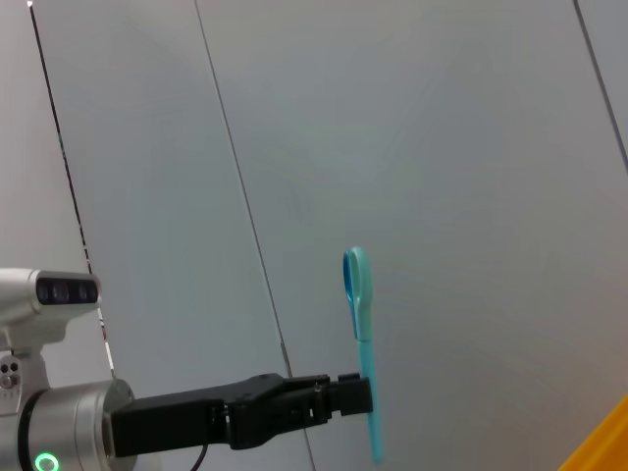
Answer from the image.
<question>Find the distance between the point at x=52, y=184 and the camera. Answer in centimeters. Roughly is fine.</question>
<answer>Maybe 95 centimeters.</answer>
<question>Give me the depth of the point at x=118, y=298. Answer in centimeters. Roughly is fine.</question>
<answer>About 92 centimeters from the camera.</answer>
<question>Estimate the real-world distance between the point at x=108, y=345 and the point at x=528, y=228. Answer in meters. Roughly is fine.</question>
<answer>Somewhere around 0.71 meters.</answer>
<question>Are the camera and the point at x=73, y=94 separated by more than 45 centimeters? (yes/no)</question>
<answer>Yes</answer>
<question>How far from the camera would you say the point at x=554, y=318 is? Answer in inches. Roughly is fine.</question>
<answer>Maybe 19 inches.</answer>
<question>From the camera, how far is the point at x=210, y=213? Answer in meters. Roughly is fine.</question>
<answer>I'd estimate 0.75 meters.</answer>
